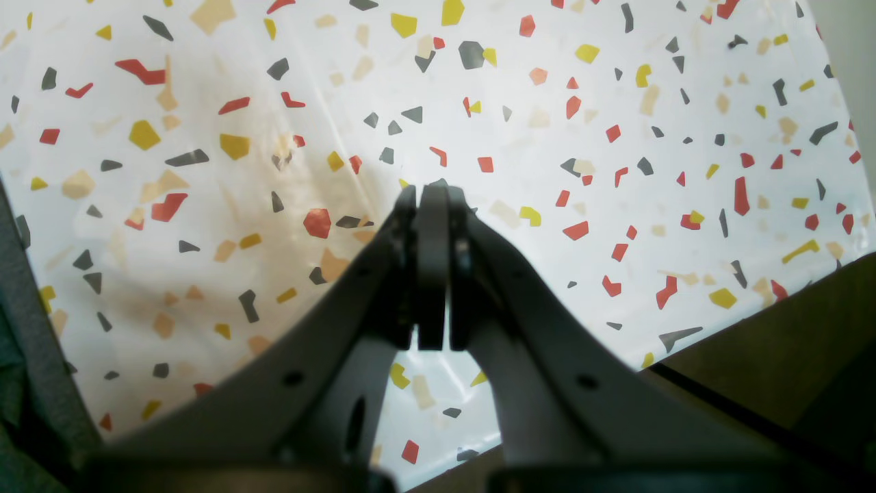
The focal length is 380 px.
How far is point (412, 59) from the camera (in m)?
0.182
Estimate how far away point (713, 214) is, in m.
0.207
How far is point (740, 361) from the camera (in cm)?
82.8
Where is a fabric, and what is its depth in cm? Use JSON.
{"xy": [223, 125], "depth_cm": 16.8}
